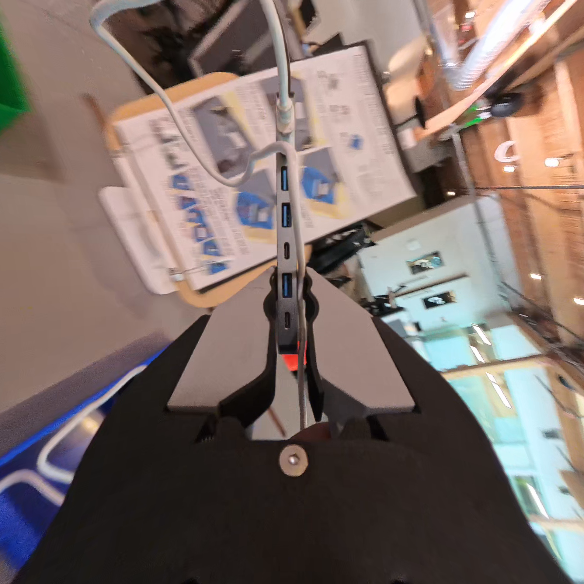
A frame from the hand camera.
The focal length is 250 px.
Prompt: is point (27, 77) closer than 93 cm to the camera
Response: Yep.

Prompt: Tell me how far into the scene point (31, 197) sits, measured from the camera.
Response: 35.9 cm.

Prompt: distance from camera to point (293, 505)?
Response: 4.4 cm.

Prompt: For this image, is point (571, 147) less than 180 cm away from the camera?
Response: Nope.

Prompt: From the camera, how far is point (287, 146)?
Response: 10.6 cm.

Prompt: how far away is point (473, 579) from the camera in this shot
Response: 3.6 cm.

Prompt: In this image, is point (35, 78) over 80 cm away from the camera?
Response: Nope.

